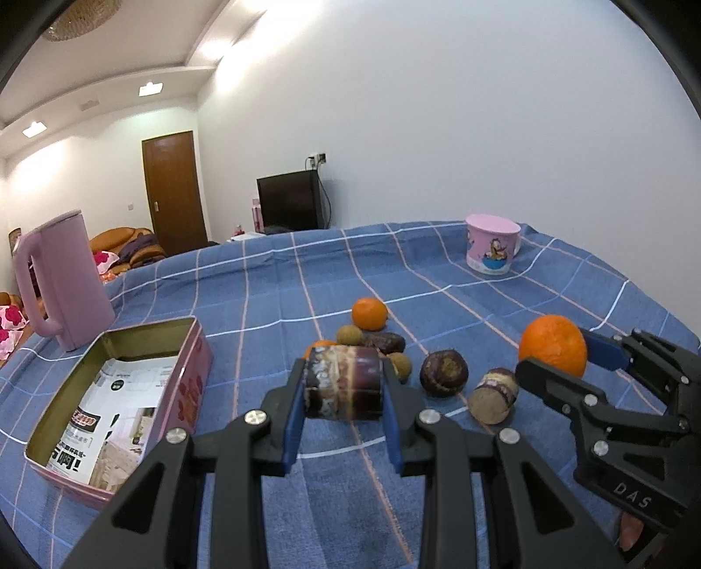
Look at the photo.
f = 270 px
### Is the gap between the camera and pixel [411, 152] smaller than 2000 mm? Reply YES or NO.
YES

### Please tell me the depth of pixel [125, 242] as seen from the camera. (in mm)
2728

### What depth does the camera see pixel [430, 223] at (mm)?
499

